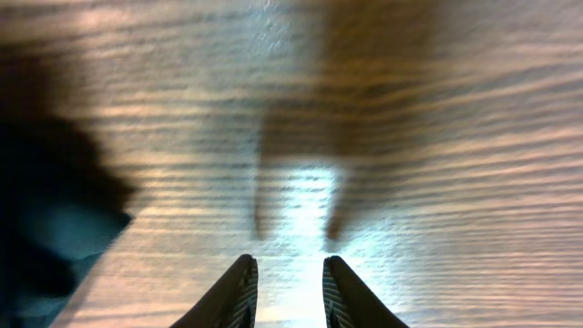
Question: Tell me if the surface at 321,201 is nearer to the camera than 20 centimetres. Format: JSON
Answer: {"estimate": true}

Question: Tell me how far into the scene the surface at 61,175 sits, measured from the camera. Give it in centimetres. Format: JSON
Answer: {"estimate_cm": 9.5}

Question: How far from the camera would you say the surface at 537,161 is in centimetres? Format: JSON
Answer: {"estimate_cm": 7.7}

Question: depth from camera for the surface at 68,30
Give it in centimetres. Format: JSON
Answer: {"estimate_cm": 7.2}

